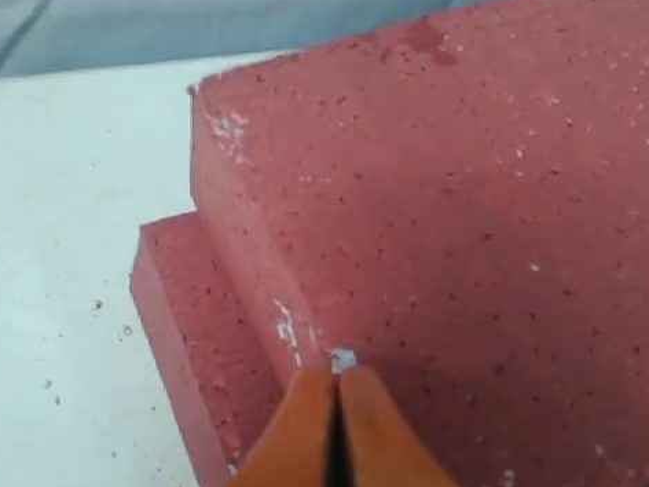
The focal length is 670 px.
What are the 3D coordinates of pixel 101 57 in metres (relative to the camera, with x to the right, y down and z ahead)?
(-0.098, -0.082, 0.300)

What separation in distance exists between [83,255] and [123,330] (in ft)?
0.100

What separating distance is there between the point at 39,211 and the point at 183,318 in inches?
3.28

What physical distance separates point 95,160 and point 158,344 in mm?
80

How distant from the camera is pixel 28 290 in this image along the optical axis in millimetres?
224

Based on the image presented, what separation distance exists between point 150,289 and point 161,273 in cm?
1.6

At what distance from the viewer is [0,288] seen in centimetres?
22.2

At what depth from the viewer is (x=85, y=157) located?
0.251 metres

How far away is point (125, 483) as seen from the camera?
21.0 centimetres

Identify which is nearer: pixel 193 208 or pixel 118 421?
pixel 118 421

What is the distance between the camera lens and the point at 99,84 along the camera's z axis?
26.8 centimetres

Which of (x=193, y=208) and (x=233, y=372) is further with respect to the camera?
(x=193, y=208)

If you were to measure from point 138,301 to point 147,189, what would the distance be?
49mm

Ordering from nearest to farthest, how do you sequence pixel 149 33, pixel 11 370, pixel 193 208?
pixel 11 370 → pixel 193 208 → pixel 149 33

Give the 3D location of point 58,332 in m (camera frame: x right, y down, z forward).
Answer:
(-0.086, 0.029, 0.222)

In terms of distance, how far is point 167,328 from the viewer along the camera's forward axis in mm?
199

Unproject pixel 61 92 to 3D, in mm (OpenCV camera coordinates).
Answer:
(-100, -57, 260)

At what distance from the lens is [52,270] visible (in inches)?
9.04

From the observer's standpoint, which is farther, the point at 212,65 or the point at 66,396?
the point at 212,65

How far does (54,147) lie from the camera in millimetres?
249

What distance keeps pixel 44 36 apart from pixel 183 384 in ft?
0.547

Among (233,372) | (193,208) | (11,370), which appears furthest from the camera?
(193,208)

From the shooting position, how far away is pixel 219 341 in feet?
0.617
